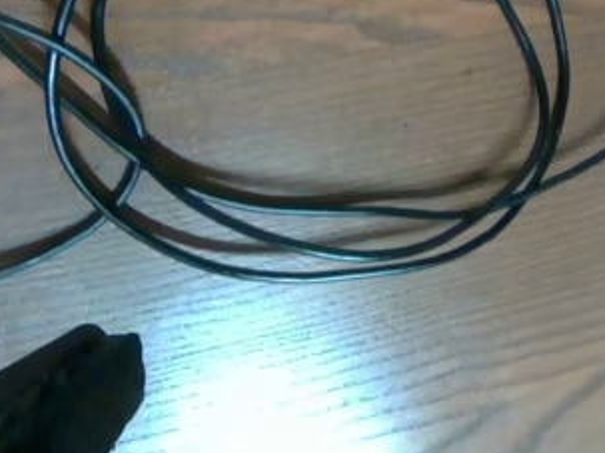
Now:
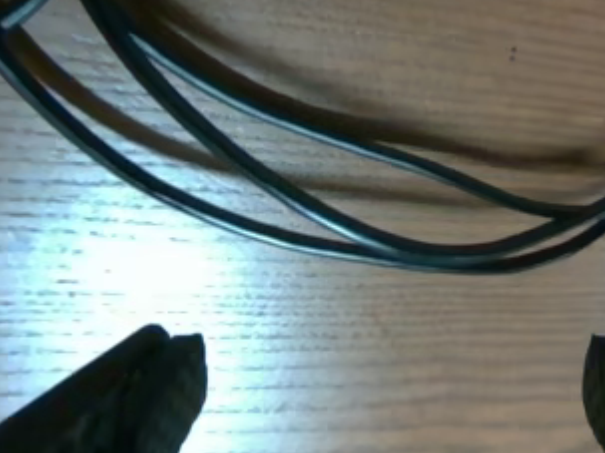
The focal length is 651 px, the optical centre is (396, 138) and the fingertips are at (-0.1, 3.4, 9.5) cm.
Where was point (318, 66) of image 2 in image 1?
[292, 173]
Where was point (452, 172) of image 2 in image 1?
[400, 209]
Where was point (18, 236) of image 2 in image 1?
[151, 324]
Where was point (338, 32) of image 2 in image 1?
[296, 150]
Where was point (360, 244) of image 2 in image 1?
[354, 266]
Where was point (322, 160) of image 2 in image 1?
[312, 227]
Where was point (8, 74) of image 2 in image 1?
[128, 229]
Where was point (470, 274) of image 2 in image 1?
[432, 267]
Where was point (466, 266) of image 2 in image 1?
[426, 260]
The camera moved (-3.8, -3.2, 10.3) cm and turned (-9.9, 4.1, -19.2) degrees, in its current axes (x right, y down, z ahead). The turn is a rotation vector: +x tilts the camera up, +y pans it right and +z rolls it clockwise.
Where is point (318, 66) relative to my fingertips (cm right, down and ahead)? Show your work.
In image 1: (292, 173)
Lens distortion: small
Corrected for the turn = (292, 173) rotated by (9.9, -4.1, 19.2) degrees = (256, 17)
Parallax in x = 256 - 318 = -62 px
Pixels from centre = 256 - 396 = -140 px
Depth = (focal length * move right - pixels from centre * move ahead) / parallax = (651 * (-3.8) - (-140) * 10.3) / (-62) = (-2473.8 - (-1442)) / (-62) = -1031.8 / (-62) = 16.6 cm
Right of the camera = (x - centre x) * depth / focal length = (318 - 396) * 16.6 / 651 = -2.0 cm
Down from the camera = (y - centre y) * depth / focal length = (66 - 138) * 16.6 / 651 = -1.8 cm
Offset = (right, down, depth) - fingertips = (-2.0, -1.8, 16.6) - (-0.1, 3.4, 9.5) = (-1.9, -5.2, 7.1) cm
Would closing now pinch that exact spot? no
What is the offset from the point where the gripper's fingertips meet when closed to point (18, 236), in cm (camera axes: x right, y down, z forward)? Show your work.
In image 1: (151, 324)
Lens distortion: small
Corrected for the turn = (151, 324) rotated by (9.9, -4.1, 19.2) degrees = (73, 115)
Parallax in y = 115 - 236 = -121 px
Pixels from centre = 115 - 138 = -23 px
Depth = (focal length * move down - pixels from centre * move ahead) / parallax = (651 * (-3.2) - (-23) * 10.3) / (-121) = (-2083.2 - (-236.9)) / (-121) = -1846.3 / (-121) = 15.3 cm
Right of the camera = (x - centre x) * depth / focal length = (18 - 396) * 15.3 / 651 = -8.9 cm
Down from the camera = (y - centre y) * depth / focal length = (236 - 138) * 15.3 / 651 = 2.3 cm
Offset = (right, down, depth) - fingertips = (-8.9, 2.3, 15.3) - (-0.1, 3.4, 9.5) = (-8.8, -1.1, 5.8) cm
Would closing now pinch that exact spot? no
